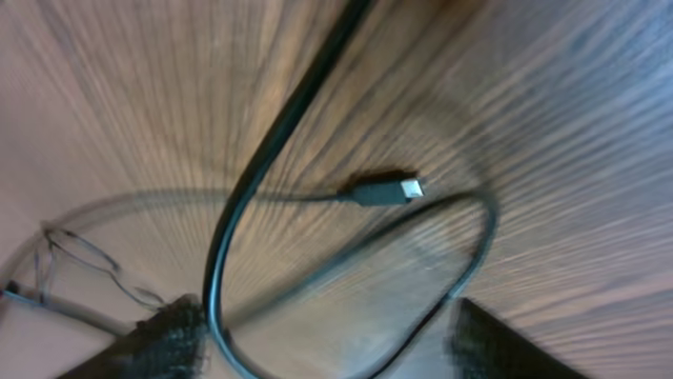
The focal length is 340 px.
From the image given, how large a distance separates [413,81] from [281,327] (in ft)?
1.390

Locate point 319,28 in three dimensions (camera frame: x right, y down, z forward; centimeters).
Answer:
(-0.4, -4.7, 10.2)

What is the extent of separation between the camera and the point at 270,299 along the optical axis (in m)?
0.364

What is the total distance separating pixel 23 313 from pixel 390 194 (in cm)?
100.5

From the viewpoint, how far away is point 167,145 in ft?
0.624

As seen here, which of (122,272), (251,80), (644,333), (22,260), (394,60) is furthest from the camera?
(22,260)

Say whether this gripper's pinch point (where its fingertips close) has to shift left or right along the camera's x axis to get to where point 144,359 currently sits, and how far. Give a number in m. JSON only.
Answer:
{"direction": "left", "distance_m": 0.036}

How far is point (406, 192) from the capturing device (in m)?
0.136

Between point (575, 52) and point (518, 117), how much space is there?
0.022m

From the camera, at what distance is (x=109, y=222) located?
0.369 meters

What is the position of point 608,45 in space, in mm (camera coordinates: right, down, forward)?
(63, -33, 78)

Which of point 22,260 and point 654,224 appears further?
point 22,260

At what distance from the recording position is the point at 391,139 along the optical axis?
0.125m

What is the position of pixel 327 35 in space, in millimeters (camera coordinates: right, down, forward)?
(-2, -46, 102)

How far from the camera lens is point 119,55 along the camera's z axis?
0.145 meters

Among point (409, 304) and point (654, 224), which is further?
point (409, 304)

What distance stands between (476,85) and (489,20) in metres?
0.019

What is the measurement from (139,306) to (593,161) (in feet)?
3.227

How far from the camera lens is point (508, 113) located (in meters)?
0.100

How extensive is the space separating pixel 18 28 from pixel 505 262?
251 millimetres

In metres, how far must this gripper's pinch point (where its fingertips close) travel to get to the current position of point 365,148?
0.065

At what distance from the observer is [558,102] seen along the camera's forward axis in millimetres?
92

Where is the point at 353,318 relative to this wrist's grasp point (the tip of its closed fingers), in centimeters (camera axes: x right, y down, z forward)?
(1.8, 8.2, 21.1)

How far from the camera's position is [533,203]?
0.405 feet

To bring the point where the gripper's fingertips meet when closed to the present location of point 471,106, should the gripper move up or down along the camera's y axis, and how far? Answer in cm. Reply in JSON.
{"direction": "up", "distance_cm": 5.9}

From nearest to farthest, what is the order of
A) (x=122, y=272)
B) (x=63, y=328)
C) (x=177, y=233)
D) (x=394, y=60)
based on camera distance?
(x=394, y=60), (x=177, y=233), (x=122, y=272), (x=63, y=328)

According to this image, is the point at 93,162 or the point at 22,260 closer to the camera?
the point at 93,162
